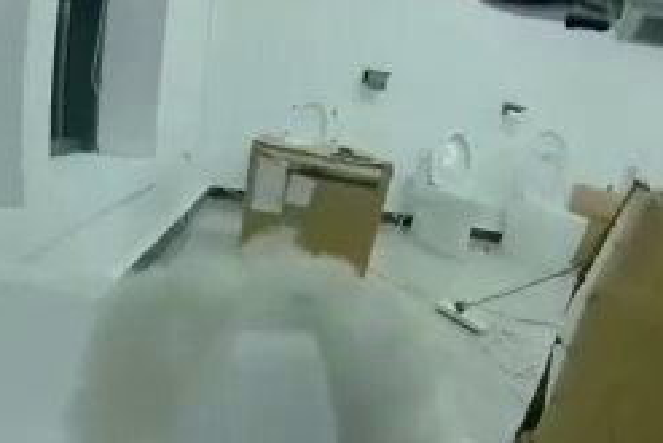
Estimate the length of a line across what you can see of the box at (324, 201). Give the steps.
Actual span ≈ 46.0 cm
Edge pixels: (248, 181), (383, 218)
Span in pixels = sqrt((383 - 248)^2 + (218 - 181)^2) = 140 px
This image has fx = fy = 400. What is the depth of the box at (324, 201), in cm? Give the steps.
Distance from the camera = focal length * actual span / span in pixels = 400 * 46.0 / 140 = 131.4 cm
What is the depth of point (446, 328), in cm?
147.4
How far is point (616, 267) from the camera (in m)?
0.65
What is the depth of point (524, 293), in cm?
200.4
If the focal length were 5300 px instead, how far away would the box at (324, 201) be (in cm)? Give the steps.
Distance from the camera = focal length * actual span / span in pixels = 5300 * 46.0 / 140 = 1741.4 cm
